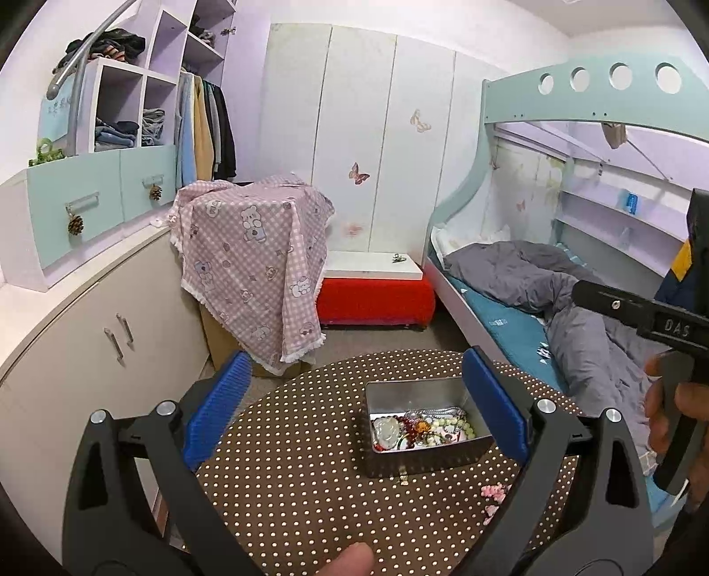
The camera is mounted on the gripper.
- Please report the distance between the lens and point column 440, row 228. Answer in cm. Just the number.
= 169.5
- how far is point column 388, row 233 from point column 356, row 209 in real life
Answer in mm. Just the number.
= 259
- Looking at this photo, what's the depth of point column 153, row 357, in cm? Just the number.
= 70.4
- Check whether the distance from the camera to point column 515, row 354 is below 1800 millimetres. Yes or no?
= Yes.
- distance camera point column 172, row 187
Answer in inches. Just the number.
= 34.4
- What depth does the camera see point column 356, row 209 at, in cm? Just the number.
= 163.8
